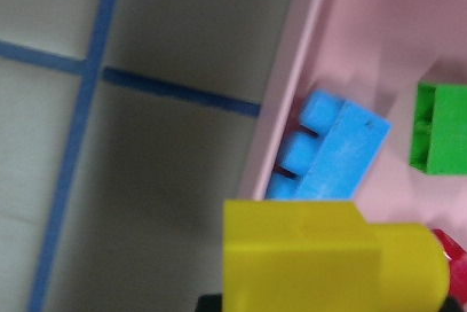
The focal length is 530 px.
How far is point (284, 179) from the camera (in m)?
0.359
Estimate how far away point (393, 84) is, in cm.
39.0
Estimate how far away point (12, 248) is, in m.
0.359
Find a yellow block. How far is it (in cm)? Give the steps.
Location: (301, 259)
Edge pixels: (223, 300), (378, 302)
Apparent size = sqrt((378 - 223)^2 + (302 - 300)^2) = 155 px
True size ≈ 3.7 cm
Depth = focal length * true size / apparent size = 530 * 3.7 / 155 = 12.7 cm
